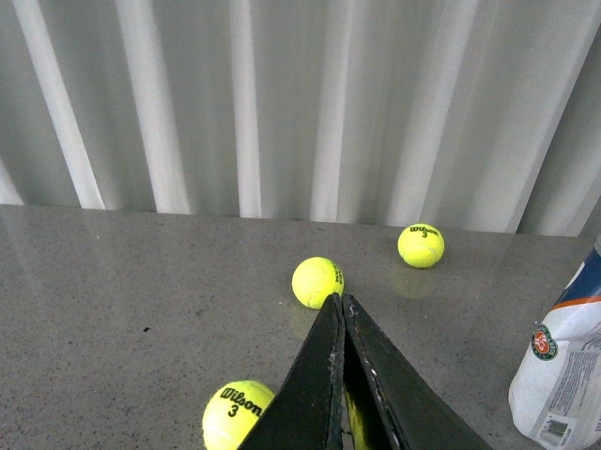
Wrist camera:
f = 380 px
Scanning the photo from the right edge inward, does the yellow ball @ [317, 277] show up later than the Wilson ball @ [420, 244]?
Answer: yes
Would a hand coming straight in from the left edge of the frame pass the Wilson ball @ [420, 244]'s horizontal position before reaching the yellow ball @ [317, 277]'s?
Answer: no
